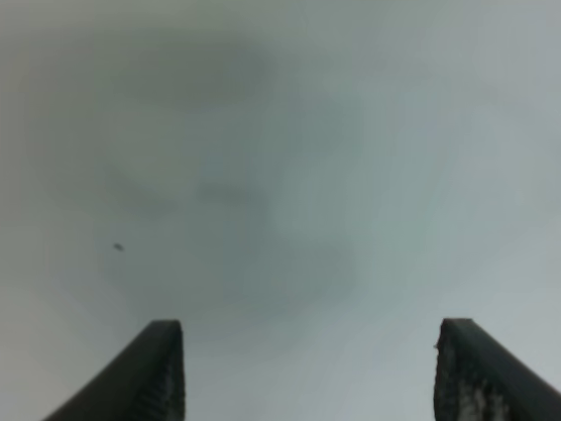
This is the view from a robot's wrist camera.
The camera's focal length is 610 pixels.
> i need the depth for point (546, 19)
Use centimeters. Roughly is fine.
~25 cm
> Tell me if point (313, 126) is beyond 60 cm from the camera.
no
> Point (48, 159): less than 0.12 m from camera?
no
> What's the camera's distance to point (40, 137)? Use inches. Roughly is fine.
~10 in
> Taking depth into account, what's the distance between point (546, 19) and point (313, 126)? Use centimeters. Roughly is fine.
~10 cm
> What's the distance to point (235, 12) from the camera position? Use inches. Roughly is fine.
~10 in
